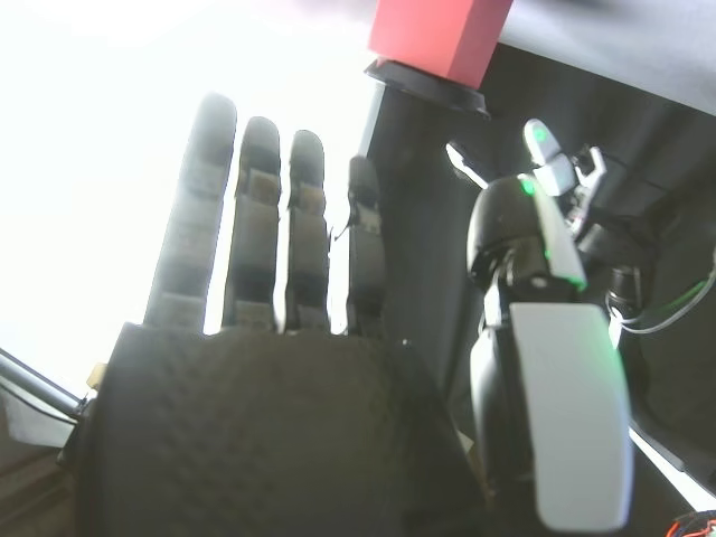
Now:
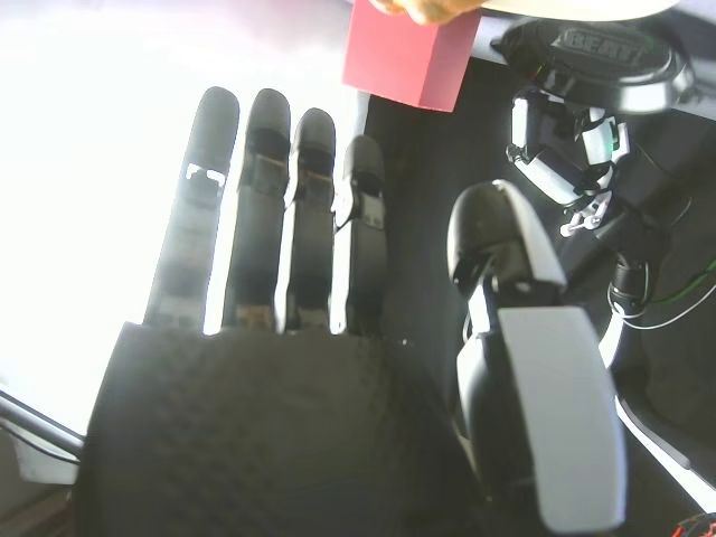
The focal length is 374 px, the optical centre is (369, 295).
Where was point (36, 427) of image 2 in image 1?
[29, 385]
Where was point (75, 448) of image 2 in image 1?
[68, 408]
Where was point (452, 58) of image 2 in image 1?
[485, 29]
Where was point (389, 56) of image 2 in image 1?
[422, 21]
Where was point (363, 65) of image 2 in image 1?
[392, 29]
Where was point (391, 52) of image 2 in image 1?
[423, 16]
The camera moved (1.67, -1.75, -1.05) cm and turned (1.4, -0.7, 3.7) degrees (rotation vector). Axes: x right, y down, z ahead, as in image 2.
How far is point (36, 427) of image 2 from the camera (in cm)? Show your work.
In image 1: (29, 385)
Lens distortion: too large to triangulate
Depth ≈ 36.6 cm
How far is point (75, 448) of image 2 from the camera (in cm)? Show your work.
In image 1: (68, 408)
Lens distortion: too large to triangulate
Depth ≈ 37.8 cm
